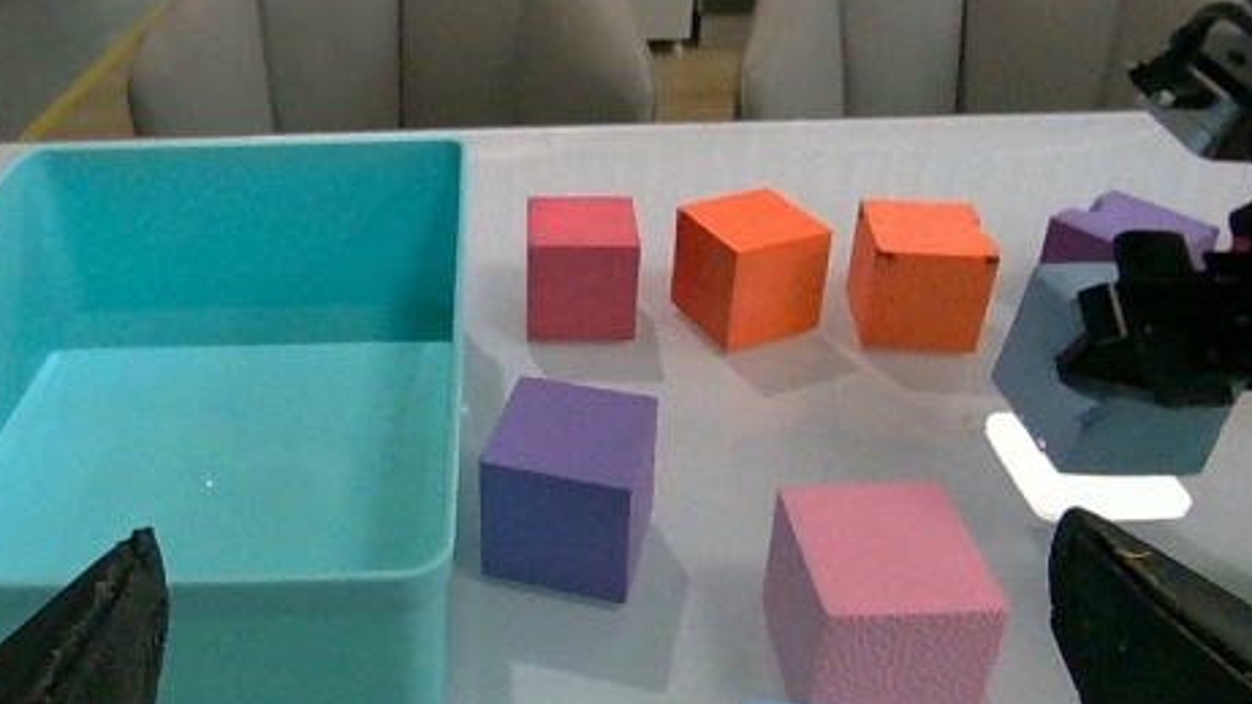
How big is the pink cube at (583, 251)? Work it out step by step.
Real size ≈ 7.8 cm
Opposite edges: (583, 197), (583, 341)
Apparent size = 341 - 197 = 144 px
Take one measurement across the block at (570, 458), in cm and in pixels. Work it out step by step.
Real size ≈ 8.0 cm
Opposite edges: (549, 588), (582, 387)
Apparent size = sqrt((582 - 549)^2 + (588 - 387)^2) = 204 px
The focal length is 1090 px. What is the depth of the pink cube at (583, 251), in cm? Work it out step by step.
Depth = focal length * real size / apparent size = 1090 * 7.8 / 144 = 59.0 cm
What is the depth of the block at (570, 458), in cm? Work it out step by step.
Depth = focal length * real size / apparent size = 1090 * 8.0 / 204 = 42.7 cm
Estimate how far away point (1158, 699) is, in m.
0.085
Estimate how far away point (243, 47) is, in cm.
102.0
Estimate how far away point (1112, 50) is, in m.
0.992
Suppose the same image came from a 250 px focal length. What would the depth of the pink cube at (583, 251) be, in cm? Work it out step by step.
Depth = focal length * real size / apparent size = 250 * 7.8 / 144 = 13.5 cm
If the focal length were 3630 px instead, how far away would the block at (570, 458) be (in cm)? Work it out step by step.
Depth = focal length * real size / apparent size = 3630 * 8.0 / 204 = 142.4 cm
